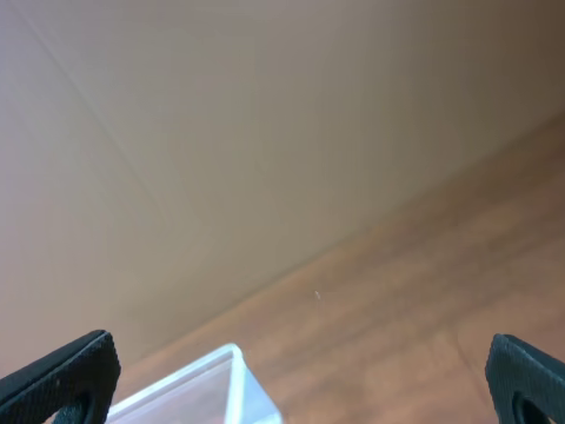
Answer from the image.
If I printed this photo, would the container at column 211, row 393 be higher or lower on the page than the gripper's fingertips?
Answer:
In the photo, the container at column 211, row 393 appears lower than the gripper's fingertips.
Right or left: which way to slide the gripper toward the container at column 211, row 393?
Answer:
Left, that's it.
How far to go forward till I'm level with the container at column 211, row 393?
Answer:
I'd say 205mm.
